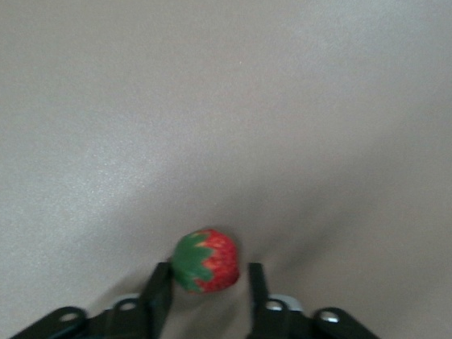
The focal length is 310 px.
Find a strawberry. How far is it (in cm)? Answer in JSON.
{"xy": [205, 260], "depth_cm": 14.3}
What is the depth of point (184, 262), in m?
0.144
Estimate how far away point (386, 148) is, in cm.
19.1
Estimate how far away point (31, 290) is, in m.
0.148
